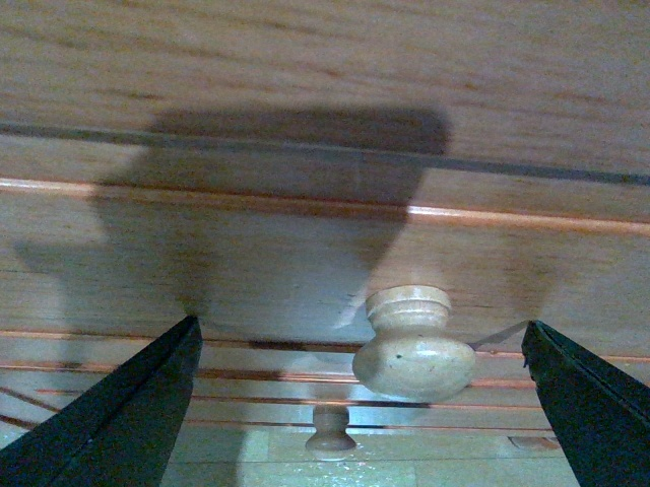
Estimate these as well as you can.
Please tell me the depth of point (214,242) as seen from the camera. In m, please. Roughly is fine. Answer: 0.07 m from the camera.
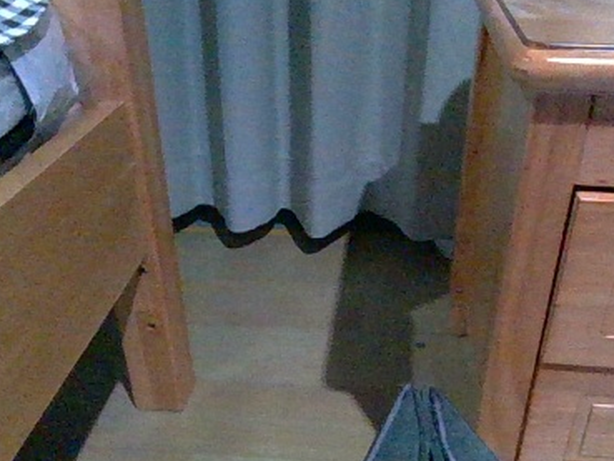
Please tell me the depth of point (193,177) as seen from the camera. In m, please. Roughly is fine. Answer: 1.15 m from the camera.
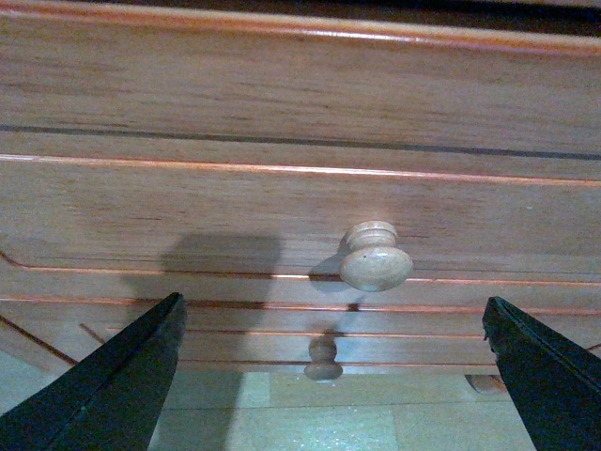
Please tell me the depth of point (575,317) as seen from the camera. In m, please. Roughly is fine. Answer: 0.19 m from the camera.
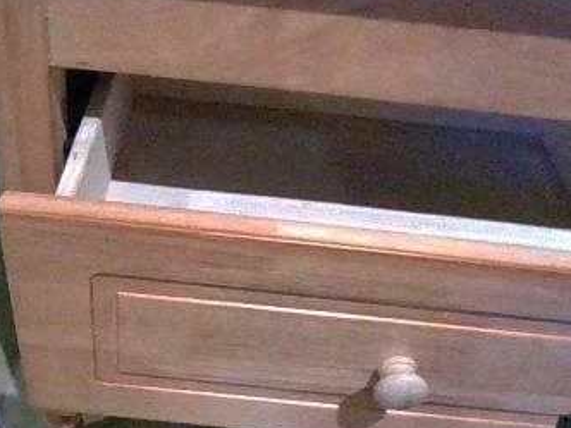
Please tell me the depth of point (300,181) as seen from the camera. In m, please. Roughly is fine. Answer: 0.53 m from the camera.
